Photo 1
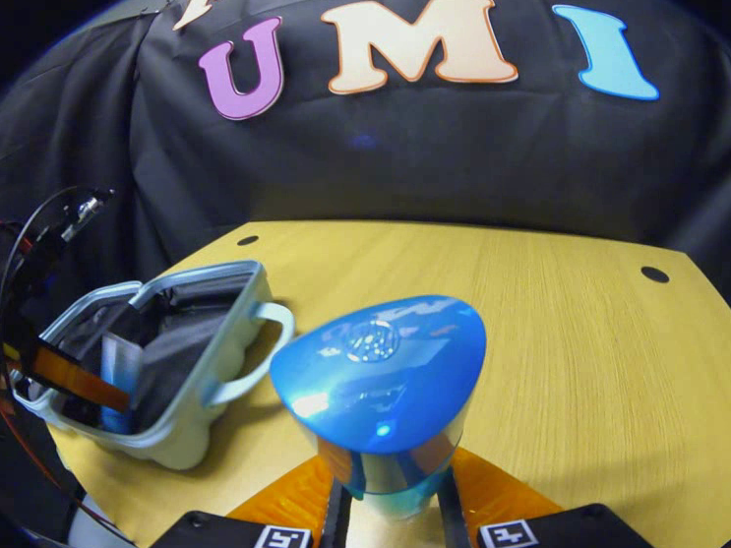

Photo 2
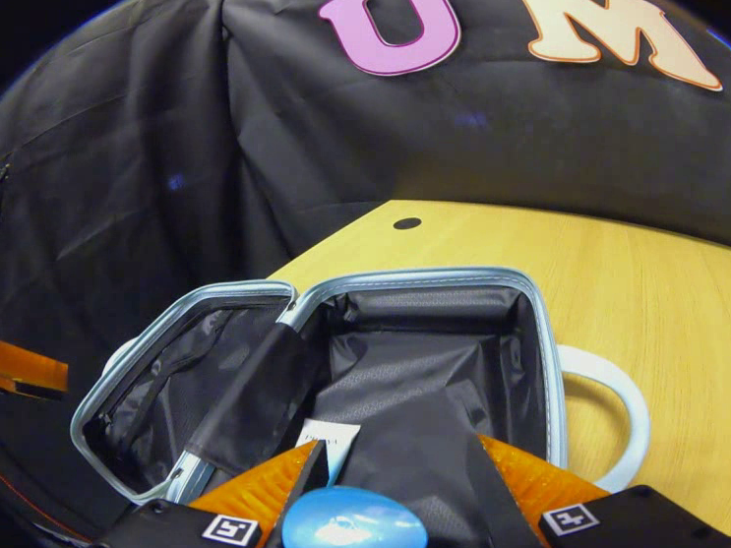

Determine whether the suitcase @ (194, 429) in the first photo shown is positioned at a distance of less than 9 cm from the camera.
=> No
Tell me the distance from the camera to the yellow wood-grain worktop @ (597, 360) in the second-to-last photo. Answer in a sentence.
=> Looking through the camera, the yellow wood-grain worktop @ (597, 360) in the second-to-last photo is about 27.1 cm away.
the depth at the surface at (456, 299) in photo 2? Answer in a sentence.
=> The camera sees the surface at (456, 299) in photo 2 at a depth of 28.5 cm.
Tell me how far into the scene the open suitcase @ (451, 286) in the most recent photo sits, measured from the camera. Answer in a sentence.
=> The open suitcase @ (451, 286) in the most recent photo sits 28.9 cm from the camera.
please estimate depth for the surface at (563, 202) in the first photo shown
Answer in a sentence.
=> The distance from the camera to the surface at (563, 202) in the first photo shown comes out to 55.4 cm.
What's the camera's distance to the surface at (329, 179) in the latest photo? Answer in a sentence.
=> The surface at (329, 179) in the latest photo sits 83.7 cm from the camera.
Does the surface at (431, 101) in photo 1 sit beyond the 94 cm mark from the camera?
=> No
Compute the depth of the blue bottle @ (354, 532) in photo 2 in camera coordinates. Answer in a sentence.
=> The blue bottle @ (354, 532) in photo 2 has a depth from the camera of 5.5 cm.
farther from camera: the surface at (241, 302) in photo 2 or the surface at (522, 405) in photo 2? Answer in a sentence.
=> Between the surface at (522, 405) in photo 2 and the surface at (241, 302) in photo 2, the one that lies farther from the camera is the surface at (241, 302) in photo 2.
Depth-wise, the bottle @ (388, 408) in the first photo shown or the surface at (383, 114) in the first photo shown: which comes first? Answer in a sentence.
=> From the camera's viewpoint, the closer of the bottle @ (388, 408) in the first photo shown and the surface at (383, 114) in the first photo shown is the bottle @ (388, 408) in the first photo shown.
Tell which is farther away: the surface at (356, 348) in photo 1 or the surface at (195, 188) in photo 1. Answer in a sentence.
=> For the surface at (356, 348) in photo 1 versus the surface at (195, 188) in photo 1, the deeper object is the surface at (195, 188) in photo 1.
